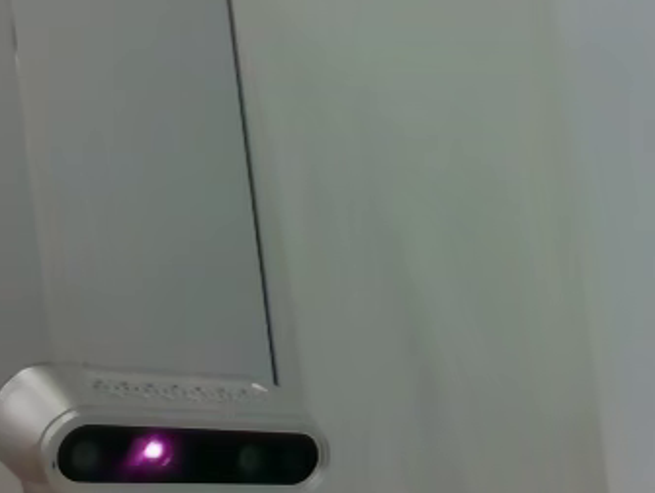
Input: Which of the two, the spot at pixel 266,245 or the spot at pixel 577,151, is further from the camera? Return JSON.
Output: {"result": "spot at pixel 266,245"}
Input: Which of the two, the spot at pixel 126,26 or the spot at pixel 597,71, is further from the camera? Return JSON.
Output: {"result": "spot at pixel 126,26"}
Input: Which of the two, the spot at pixel 223,153 or the spot at pixel 503,427, is further from the camera? Return JSON.
Output: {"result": "spot at pixel 223,153"}
